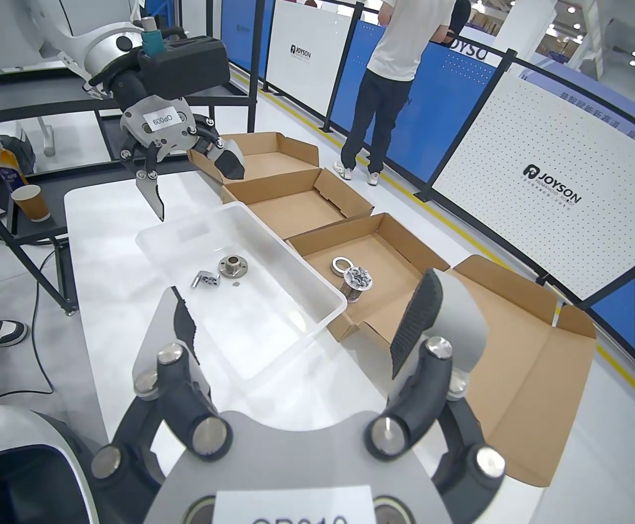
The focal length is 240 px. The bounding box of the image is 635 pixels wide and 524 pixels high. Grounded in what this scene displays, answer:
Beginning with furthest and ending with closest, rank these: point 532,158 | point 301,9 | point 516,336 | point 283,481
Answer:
point 301,9 > point 532,158 > point 516,336 > point 283,481

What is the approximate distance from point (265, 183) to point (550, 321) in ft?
2.204

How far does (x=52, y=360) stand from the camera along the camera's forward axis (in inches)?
31.88

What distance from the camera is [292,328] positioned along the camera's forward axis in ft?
1.352

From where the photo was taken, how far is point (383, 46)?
4.508 feet

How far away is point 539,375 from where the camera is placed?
0.315 metres

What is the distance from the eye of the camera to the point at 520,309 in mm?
443

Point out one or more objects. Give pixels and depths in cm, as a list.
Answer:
- white table [99, 223]: 46.8 cm

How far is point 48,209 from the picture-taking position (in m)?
0.792

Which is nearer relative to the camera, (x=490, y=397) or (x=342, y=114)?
(x=490, y=397)

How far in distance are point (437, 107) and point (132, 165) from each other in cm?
220.2

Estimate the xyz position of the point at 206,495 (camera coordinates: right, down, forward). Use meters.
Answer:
(-0.022, 0.050, 0.048)

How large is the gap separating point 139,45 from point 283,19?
3562mm

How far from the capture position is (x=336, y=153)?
2286mm

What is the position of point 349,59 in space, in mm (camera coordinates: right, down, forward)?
(372, -1907, 2187)

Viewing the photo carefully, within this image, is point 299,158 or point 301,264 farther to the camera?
point 299,158

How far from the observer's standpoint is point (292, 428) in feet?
1.023

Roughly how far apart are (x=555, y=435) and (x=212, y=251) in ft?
1.842
